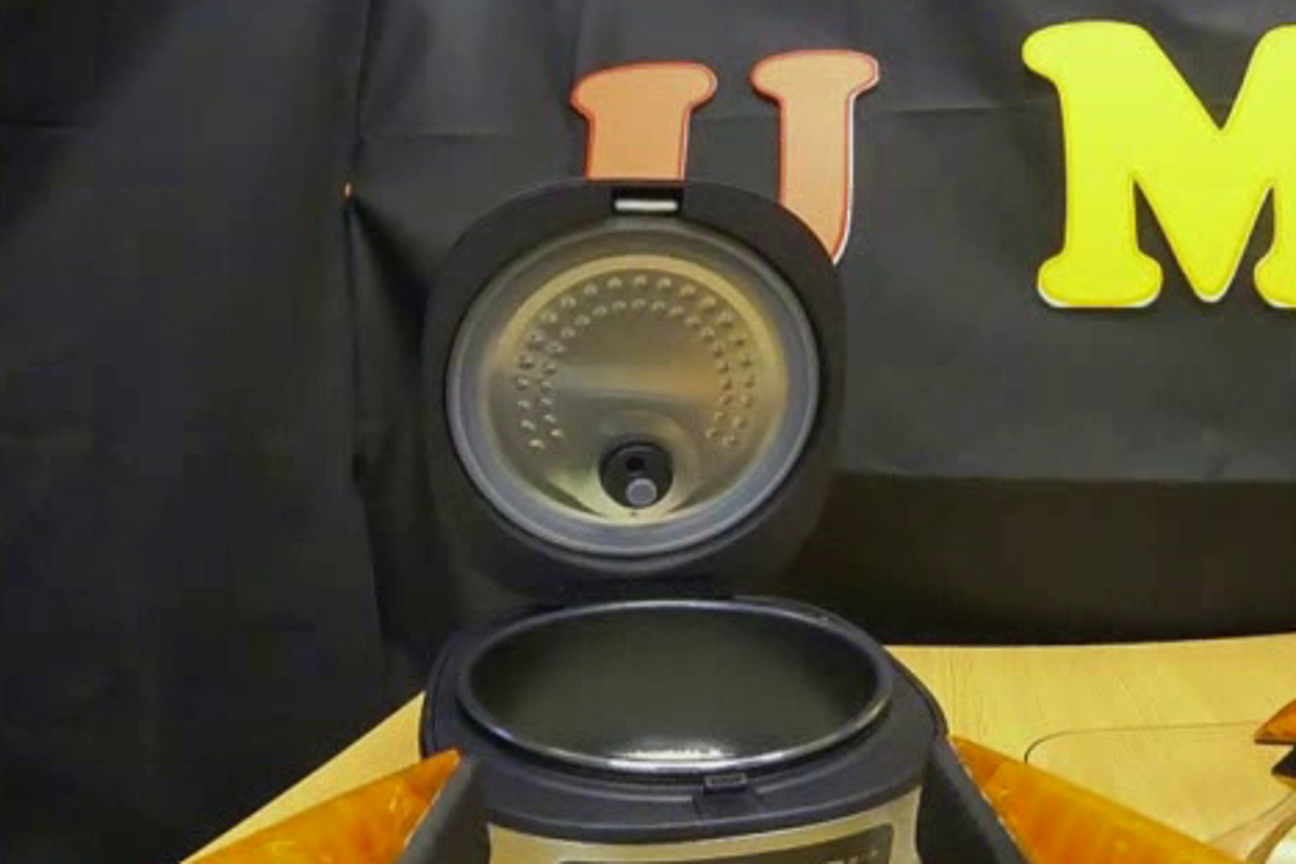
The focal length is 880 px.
Does the lid at (635, 294) fit in 10 cm of space side to side? Answer: No
The rice cooker at (585, 411) — depth (centimetres)? Digits only. Answer: 44.7
